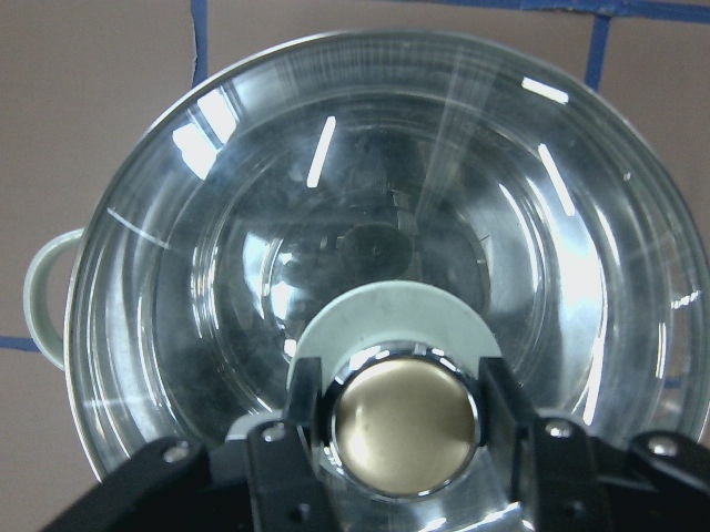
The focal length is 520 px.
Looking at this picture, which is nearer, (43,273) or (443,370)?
(443,370)

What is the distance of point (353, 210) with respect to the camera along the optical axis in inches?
10.33

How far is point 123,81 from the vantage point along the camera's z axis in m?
0.321

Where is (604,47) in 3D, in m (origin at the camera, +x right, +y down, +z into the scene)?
(0.146, -0.132, 0.314)

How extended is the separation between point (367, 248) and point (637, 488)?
18.6 centimetres

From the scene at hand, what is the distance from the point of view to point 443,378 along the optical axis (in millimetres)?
141

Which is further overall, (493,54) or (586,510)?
(493,54)

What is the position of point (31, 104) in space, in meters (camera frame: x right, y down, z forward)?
(-0.209, -0.101, 0.325)

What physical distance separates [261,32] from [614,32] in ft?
0.699

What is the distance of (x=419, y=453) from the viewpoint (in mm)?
142

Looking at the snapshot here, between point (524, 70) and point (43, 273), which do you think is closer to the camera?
point (524, 70)

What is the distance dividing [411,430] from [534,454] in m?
0.043

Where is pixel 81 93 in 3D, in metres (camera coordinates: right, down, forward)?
(-0.176, -0.107, 0.323)

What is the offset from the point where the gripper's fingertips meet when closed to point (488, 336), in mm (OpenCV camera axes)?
(28, -16, 5)

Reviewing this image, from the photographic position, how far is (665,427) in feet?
0.675

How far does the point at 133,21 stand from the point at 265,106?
0.163m

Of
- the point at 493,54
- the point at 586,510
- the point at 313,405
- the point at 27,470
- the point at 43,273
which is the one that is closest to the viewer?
the point at 586,510

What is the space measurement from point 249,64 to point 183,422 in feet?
0.510

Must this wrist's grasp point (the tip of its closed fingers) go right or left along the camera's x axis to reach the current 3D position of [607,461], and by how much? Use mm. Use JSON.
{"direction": "right", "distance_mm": 38}

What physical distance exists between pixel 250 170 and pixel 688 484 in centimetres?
19.6

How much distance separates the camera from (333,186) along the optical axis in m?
0.255

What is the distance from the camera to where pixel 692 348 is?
0.199m

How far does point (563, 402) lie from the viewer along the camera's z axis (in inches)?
9.63

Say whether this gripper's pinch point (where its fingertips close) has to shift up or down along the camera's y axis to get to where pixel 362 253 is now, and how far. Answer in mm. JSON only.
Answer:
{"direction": "up", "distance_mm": 44}

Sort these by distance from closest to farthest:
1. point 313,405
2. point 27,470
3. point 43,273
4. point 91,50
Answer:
point 313,405, point 43,273, point 91,50, point 27,470

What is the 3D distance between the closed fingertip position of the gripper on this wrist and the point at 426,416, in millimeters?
19

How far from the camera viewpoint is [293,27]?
31.2 cm
